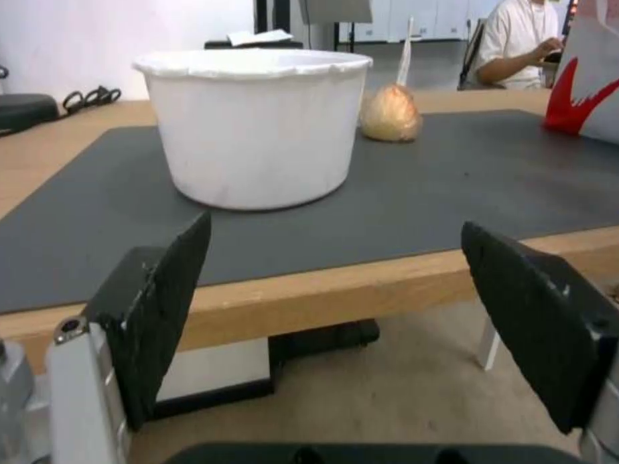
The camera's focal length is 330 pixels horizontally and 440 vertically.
Camera-to-surface at (3, 61) range, in cm?
67.5 cm.
camera distance: the surface at (438, 379) less than the surface at (423, 262)?
No.
Work out how far the surface at (168, 88) is from the camera's viewpoint. Measure in cm.
25.8 cm.
depth from camera for the surface at (459, 266)
Measure in cm.
24.5 cm.
